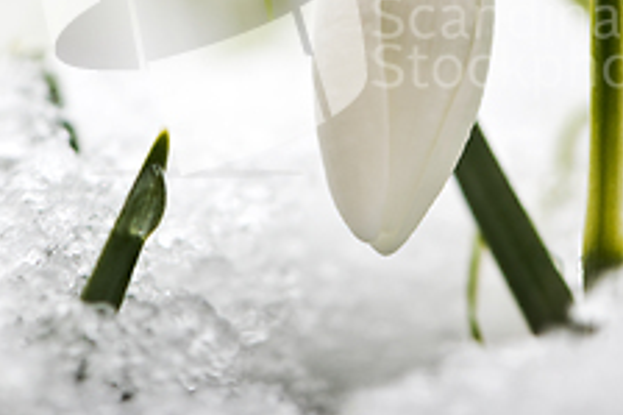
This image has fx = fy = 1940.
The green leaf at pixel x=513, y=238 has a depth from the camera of 4.1 inches.
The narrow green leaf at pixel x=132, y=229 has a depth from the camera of 3.8 inches.
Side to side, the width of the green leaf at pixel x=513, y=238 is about 0.1 inches.
